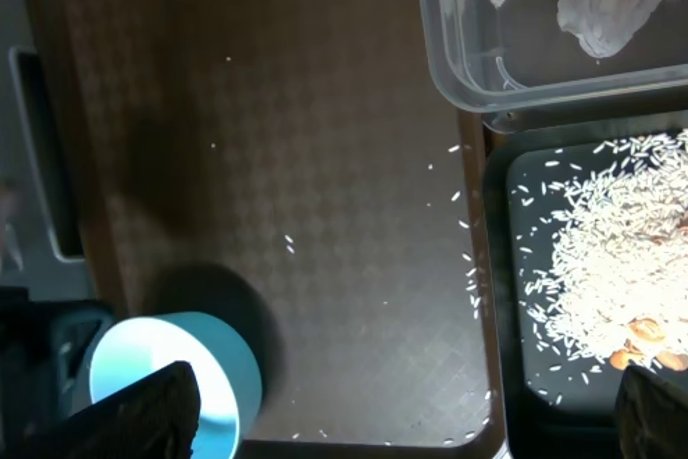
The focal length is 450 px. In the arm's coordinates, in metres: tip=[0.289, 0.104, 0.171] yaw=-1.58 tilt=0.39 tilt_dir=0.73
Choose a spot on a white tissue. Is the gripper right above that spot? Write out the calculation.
White tissue: at (608, 18)
Going straight down, the gripper lands at: (485, 258)
Offset right in the picture ~ 0.057 m
Offset up in the picture ~ 0.124 m
Picture right, in the arm's axes = (cos(yaw), sin(yaw)) = (cos(-1.58), sin(-1.58)) = (-0.009, -1.000)
Picture up, in the arm's axes = (-sin(yaw), cos(yaw)) = (1.000, -0.009)
Move = offset right * picture right + offset up * picture up = 0.057 * (-0.009, -1.000) + 0.124 * (1.000, -0.009) = (0.123, -0.058) m
Goal = tip + move = (0.289, 0.104) + (0.123, -0.058) = (0.412, 0.046) m
Length of the move = sqrt(0.123**2 + (-0.058)**2) = 0.136 m
Lined up (within 0.02 m)? 0.136 >= 0.02, so no
